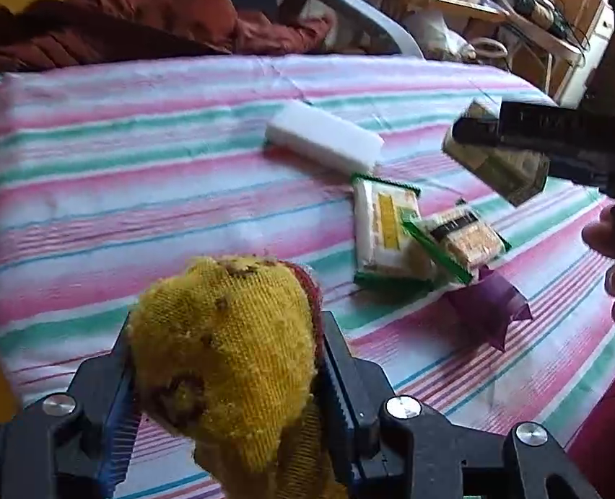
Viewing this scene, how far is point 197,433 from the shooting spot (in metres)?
0.082

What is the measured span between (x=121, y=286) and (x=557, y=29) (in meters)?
1.880

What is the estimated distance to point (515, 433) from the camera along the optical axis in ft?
0.240

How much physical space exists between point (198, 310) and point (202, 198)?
0.232 m

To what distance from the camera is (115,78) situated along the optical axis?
38.1 cm

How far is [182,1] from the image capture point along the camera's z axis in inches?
19.80

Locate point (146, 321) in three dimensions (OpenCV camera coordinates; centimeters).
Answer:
(-3.3, 1.6, 8.9)

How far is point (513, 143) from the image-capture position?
0.648 ft

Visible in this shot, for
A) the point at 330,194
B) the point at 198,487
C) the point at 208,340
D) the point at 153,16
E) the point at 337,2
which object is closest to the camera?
the point at 208,340

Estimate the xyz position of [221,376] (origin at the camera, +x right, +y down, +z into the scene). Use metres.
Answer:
(-0.016, 0.025, 0.082)

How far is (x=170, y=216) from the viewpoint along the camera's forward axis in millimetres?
286

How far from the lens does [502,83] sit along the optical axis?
670 mm

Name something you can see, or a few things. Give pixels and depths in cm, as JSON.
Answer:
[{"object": "yellow knitted cloth", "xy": [239, 363], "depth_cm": 8.2}, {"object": "yellow-labelled pack", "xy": [383, 225], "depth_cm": 31.3}, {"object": "bed", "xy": [158, 161], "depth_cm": 32.0}]

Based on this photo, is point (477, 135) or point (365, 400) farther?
point (477, 135)

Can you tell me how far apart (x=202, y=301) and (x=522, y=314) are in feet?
0.867

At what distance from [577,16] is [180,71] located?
2050 millimetres

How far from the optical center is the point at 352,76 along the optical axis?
0.514 m
